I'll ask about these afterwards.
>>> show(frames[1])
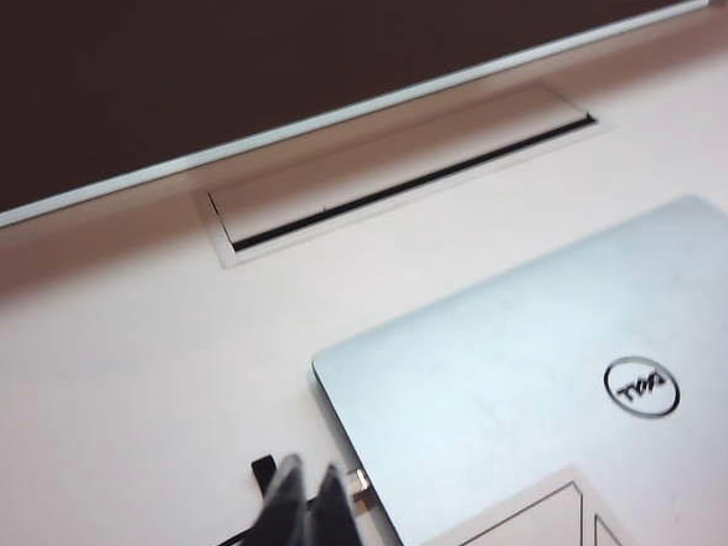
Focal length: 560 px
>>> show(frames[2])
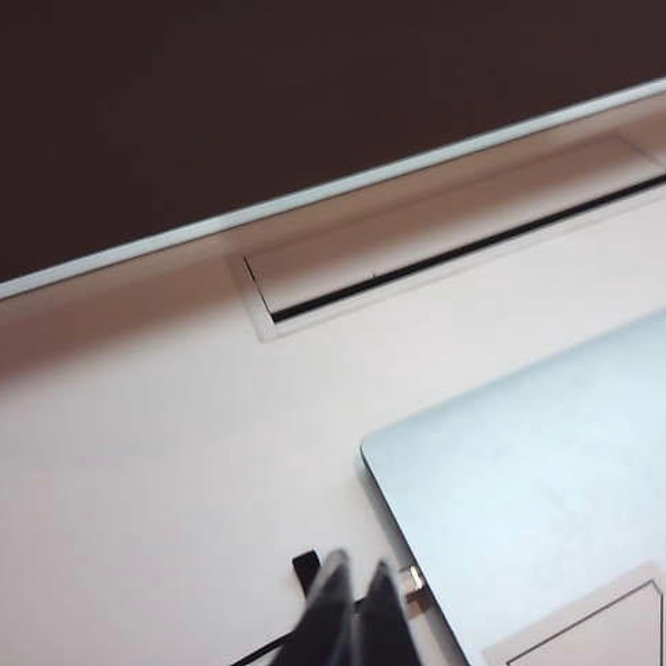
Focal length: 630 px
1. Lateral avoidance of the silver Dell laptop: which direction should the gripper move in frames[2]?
Left
